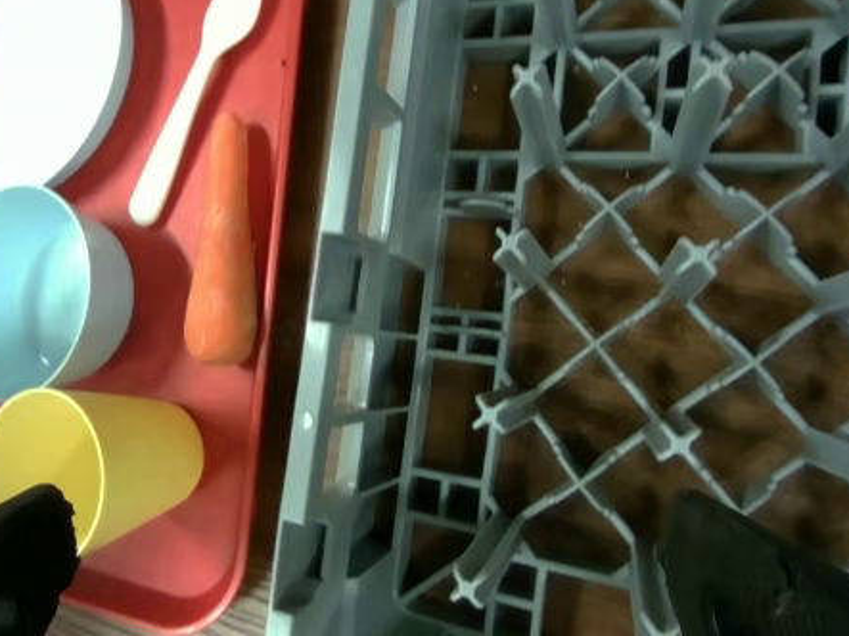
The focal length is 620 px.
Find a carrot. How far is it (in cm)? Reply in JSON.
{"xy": [221, 313], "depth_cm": 29.6}
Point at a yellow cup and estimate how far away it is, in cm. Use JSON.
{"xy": [106, 445], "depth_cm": 25.5}
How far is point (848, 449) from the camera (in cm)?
18.2
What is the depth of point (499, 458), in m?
0.266
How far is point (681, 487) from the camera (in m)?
0.243
